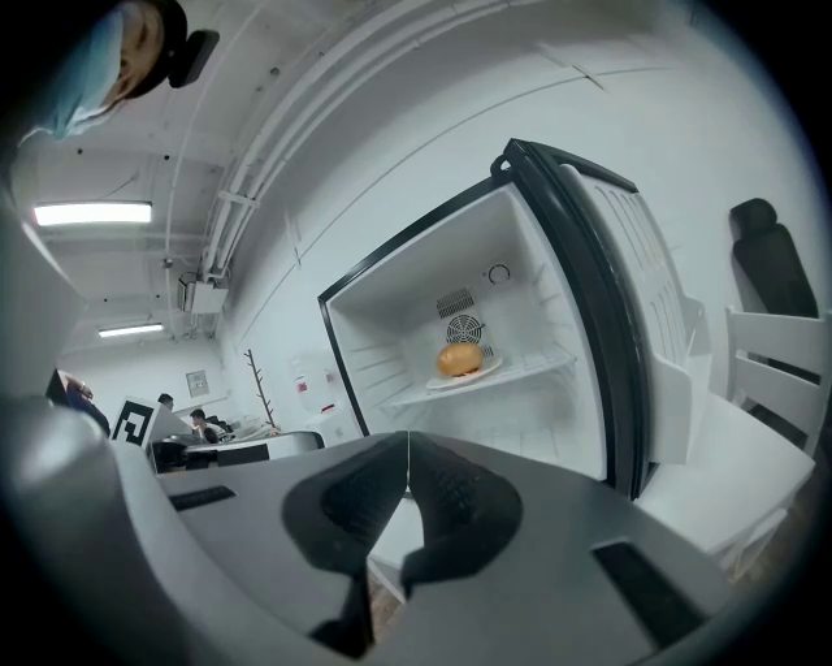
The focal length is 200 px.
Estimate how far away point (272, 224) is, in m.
1.699
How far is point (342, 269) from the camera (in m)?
1.287
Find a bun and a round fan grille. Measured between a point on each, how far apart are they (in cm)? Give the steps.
Bun: pixel (458, 359), depth ≈ 35.1 cm
Round fan grille: pixel (463, 329), depth ≈ 45.4 cm
Offset across the image ≈ 6.8 cm
Depth offset = 45.4 - 35.1 = 10.3 cm
Straight-line distance = sqrt(offset across the image^2 + depth offset^2) = sqrt(6.8^2 + 10.3^2) = 12.3 cm
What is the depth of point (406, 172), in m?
0.978
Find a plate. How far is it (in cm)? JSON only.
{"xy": [481, 373], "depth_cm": 33.2}
